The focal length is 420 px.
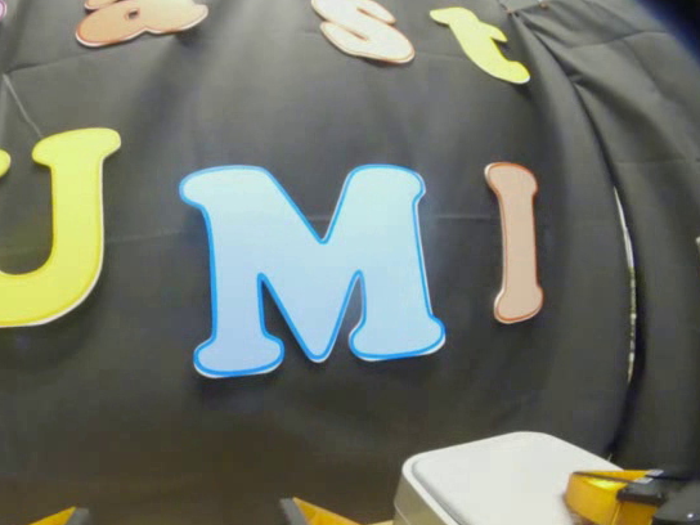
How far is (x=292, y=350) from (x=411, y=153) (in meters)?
0.25

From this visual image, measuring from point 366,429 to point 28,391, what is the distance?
0.31 metres

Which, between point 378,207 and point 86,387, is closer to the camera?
point 86,387

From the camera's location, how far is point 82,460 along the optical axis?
262 mm

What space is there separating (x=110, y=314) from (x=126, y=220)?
9.5 centimetres

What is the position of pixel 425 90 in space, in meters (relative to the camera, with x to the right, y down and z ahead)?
(0.101, -0.211, 0.417)

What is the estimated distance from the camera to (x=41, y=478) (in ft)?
0.80

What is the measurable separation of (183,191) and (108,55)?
0.20 m

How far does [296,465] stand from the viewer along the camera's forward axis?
334 mm

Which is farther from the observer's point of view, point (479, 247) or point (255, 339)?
point (479, 247)

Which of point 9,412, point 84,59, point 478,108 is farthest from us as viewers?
point 478,108

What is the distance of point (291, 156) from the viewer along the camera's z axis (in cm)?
37.1

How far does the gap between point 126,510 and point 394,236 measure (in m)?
0.38

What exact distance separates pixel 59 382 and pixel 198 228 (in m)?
0.20

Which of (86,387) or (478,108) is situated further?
(478,108)

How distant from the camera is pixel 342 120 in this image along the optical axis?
398 mm

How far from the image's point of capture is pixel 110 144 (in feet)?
1.01

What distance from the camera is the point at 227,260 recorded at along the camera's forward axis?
0.32 meters

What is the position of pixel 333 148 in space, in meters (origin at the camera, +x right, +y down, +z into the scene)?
(-0.008, -0.123, 0.388)

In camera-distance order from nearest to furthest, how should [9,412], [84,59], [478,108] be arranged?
[9,412], [84,59], [478,108]

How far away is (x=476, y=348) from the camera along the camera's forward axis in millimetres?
403

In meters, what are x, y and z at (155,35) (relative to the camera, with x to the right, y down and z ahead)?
(-0.168, -0.287, 0.345)

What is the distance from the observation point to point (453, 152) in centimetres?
41.2
